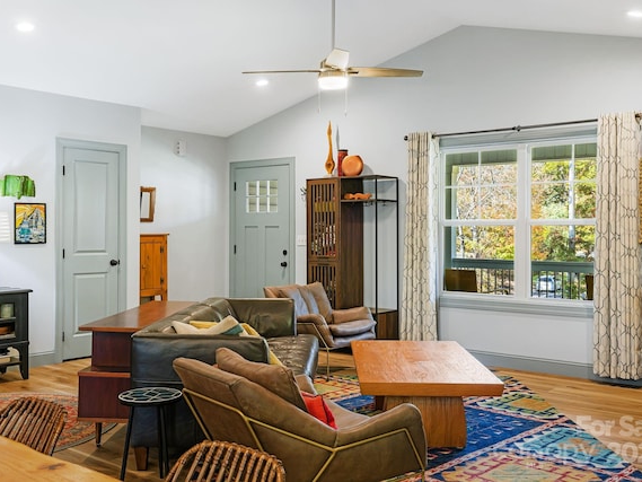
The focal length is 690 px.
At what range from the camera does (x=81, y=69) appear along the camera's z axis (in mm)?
6242

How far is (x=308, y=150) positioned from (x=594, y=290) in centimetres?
365

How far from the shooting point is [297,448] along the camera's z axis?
108 inches

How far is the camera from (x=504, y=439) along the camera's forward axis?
14.1ft

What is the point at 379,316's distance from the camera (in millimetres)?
7120

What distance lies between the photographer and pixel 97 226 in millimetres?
7099

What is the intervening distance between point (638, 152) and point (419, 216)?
216 cm

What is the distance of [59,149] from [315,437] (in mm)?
5024

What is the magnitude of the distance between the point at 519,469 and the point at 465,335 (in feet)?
10.6

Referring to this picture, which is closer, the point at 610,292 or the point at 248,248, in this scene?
the point at 610,292

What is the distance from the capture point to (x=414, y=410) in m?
2.93

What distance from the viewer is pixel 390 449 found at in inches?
113

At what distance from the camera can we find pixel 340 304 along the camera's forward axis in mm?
7244

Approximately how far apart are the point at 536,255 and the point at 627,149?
134 cm

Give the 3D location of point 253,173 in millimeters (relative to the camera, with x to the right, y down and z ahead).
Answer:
(-861, -862, 8733)

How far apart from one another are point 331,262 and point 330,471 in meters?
4.65

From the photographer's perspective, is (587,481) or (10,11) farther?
(10,11)

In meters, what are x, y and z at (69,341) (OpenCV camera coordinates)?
(-2.51, 1.00, 6.87)

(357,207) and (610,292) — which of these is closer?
(610,292)

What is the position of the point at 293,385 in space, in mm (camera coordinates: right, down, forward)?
(-110, 588, 2789)

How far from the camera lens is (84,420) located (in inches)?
162

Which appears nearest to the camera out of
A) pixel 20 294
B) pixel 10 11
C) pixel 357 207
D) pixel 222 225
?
pixel 10 11

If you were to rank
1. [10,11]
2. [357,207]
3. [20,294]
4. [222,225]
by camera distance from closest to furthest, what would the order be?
1. [10,11]
2. [20,294]
3. [357,207]
4. [222,225]
